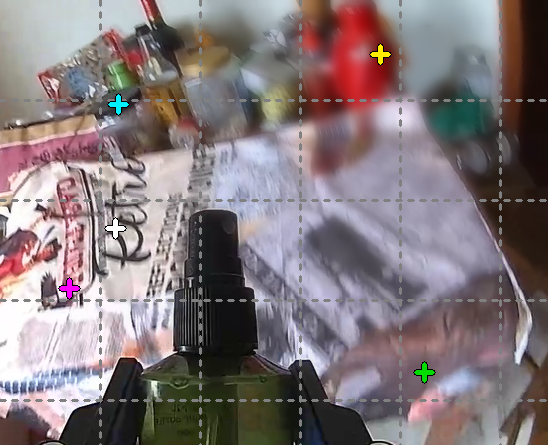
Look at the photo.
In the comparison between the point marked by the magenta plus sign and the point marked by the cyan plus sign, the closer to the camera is the point marked by the magenta plus sign.
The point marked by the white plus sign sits 25.0 inches from the camera.
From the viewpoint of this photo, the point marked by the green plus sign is 16.2 inches away.
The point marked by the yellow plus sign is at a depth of 24.3 inches.
